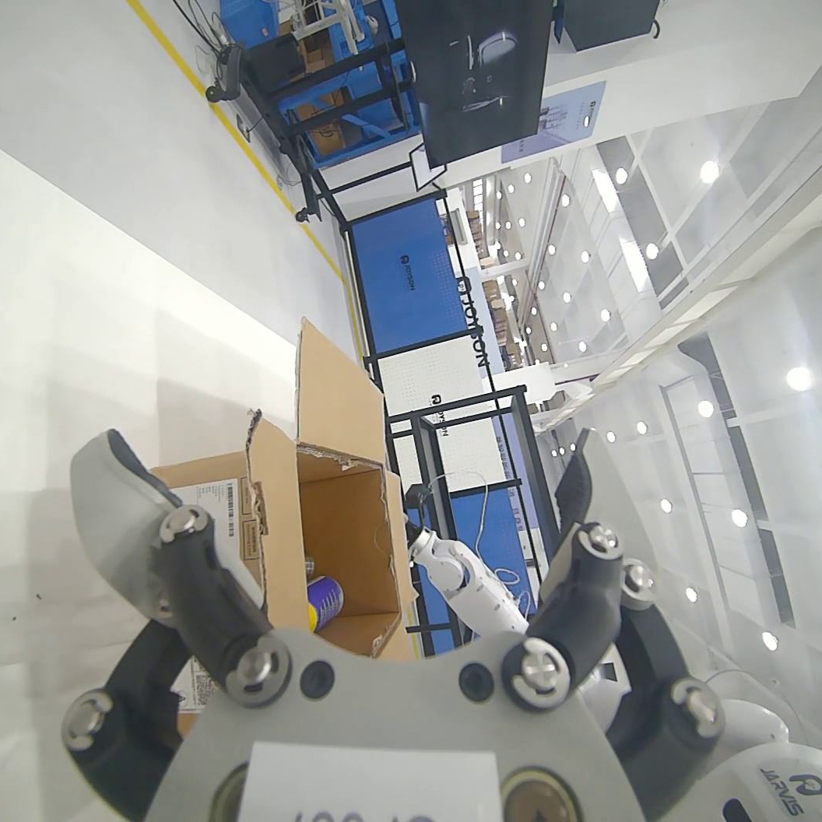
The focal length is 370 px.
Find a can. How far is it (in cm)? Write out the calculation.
Position in the image: (324, 595)
Opposite edges: (324, 576), (327, 622)
Size in the image = √((327 − 324)² + (622 − 576)²) = 46 px
True size ≈ 6.2 cm
Depth = focal length × true size ÷ size in the image = 370 × 6.2 ÷ 46 = 49.9 cm
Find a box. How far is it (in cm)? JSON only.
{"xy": [321, 495], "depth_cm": 61.7}
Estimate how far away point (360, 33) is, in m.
2.19
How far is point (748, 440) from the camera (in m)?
4.35
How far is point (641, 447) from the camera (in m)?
6.04
